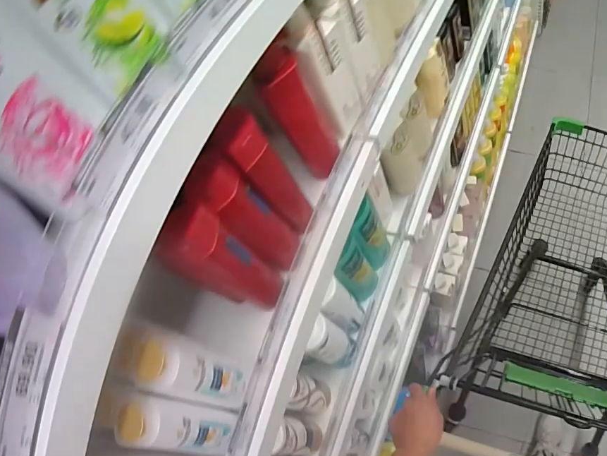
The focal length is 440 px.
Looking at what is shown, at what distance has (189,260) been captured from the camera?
15.70 inches

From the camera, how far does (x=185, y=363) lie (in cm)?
37.6

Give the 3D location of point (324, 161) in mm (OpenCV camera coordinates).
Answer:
(26, -87, 572)

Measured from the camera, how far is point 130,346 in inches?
14.36

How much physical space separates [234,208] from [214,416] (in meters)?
0.211

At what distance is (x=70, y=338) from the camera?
241 millimetres

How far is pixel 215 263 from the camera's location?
0.428 meters

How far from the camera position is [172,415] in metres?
0.362

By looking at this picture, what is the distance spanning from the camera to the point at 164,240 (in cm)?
39.5

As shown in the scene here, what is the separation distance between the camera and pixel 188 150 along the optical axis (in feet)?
0.994

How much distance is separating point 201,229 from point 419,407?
424mm

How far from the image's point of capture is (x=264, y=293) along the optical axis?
519 mm

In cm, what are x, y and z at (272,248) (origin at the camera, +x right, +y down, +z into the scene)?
(-3.6, 2.3, 50.5)

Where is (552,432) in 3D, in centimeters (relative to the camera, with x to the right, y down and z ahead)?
(80.7, 66.3, 114.9)
